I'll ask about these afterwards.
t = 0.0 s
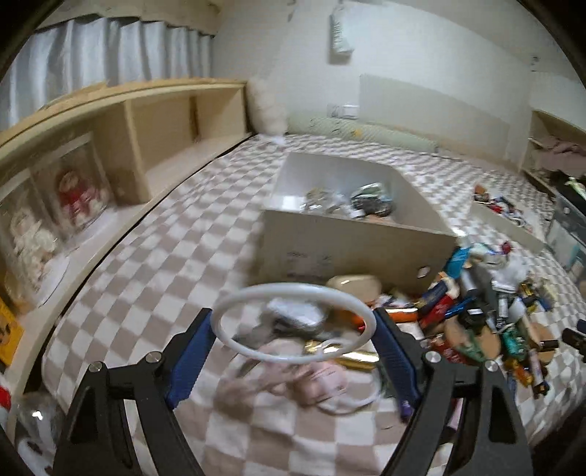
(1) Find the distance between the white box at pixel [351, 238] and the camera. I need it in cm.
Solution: about 25.8 cm
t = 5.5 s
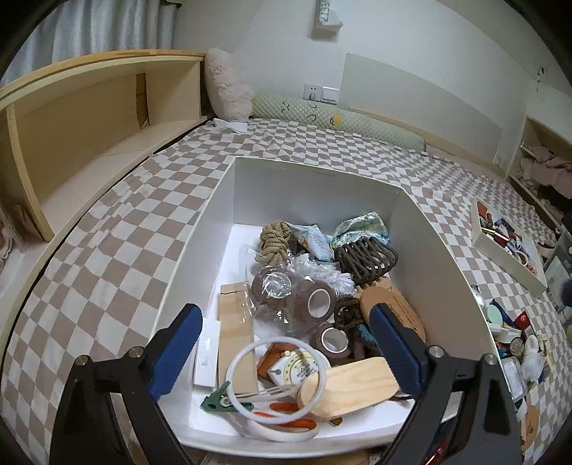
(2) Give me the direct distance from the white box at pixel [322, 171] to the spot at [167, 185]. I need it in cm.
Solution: about 31.4 cm
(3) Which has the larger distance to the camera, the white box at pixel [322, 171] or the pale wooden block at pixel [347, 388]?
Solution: the white box
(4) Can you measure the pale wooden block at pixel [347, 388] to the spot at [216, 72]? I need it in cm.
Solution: about 90.7 cm
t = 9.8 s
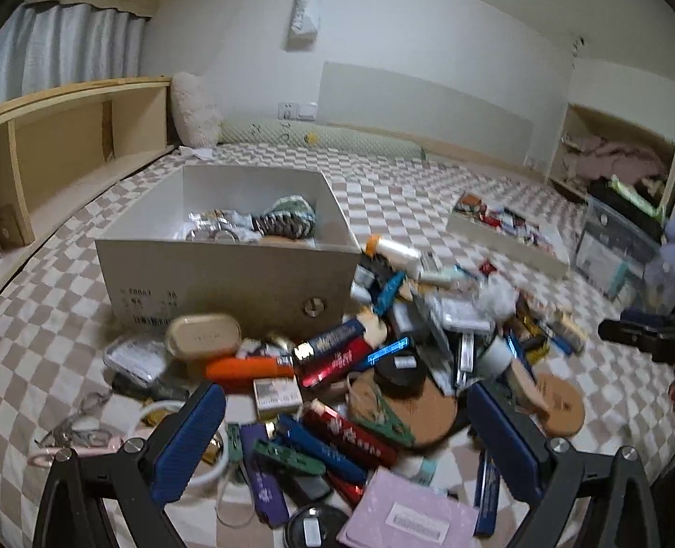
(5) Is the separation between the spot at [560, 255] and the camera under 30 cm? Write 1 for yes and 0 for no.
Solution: 0
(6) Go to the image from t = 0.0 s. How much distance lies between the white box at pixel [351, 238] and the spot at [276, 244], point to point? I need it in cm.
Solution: about 9.1 cm
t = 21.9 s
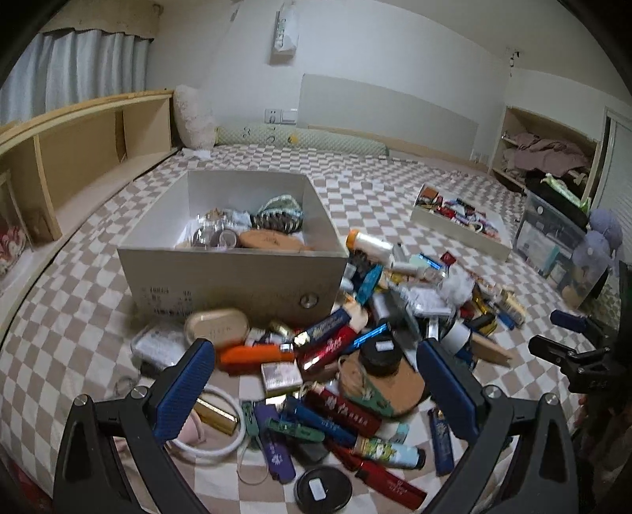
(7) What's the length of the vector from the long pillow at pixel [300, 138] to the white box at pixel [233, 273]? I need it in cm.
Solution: about 106.5 cm
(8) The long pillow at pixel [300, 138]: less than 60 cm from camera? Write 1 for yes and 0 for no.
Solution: 0
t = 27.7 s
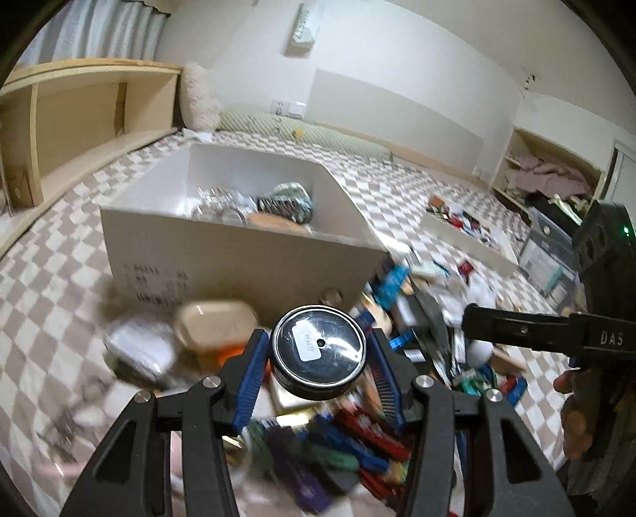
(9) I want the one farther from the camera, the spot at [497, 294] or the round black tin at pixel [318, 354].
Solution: the spot at [497, 294]
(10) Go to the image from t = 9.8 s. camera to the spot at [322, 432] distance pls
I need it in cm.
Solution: about 19.6 cm
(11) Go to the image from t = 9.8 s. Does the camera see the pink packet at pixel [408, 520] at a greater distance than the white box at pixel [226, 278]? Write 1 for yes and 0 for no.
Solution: 0
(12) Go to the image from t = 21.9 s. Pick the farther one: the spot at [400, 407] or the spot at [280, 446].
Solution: the spot at [400, 407]
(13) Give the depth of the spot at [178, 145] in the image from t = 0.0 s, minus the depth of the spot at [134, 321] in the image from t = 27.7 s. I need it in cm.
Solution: 66.1 cm
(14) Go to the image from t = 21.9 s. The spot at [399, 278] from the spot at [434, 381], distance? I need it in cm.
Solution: about 30.8 cm
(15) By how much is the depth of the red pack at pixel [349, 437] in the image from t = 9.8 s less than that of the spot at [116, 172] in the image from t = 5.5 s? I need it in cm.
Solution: 18.3 cm
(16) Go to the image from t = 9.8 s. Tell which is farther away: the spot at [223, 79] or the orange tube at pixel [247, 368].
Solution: the spot at [223, 79]
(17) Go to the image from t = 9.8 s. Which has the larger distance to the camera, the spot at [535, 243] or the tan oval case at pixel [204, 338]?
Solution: the spot at [535, 243]
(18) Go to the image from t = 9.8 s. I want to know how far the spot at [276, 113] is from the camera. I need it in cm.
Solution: about 117.3 cm
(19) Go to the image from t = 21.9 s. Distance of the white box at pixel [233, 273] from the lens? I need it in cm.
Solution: about 24.5 cm
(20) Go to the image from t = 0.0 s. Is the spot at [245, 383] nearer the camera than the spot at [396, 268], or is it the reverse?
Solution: the spot at [245, 383]
